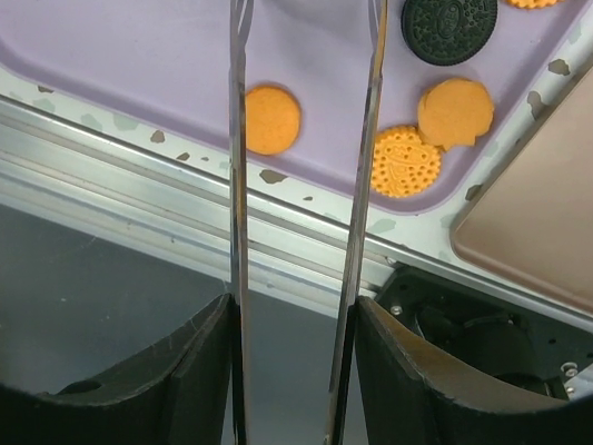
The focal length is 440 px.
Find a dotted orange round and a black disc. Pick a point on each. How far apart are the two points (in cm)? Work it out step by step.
Dotted orange round: at (406, 164), depth ≈ 27.1 cm
Black disc: at (448, 19), depth ≈ 21.7 cm
Offset in the image plane ≈ 6.2 cm
Depth offset = 27.1 − 21.7 = 5.4 cm
Distance = √(offset in the image plane² + depth offset²) = √(6.2² + 5.4²) = 8.2 cm
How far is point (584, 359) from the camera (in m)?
0.377
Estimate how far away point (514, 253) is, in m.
0.322
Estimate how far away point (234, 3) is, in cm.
23.0
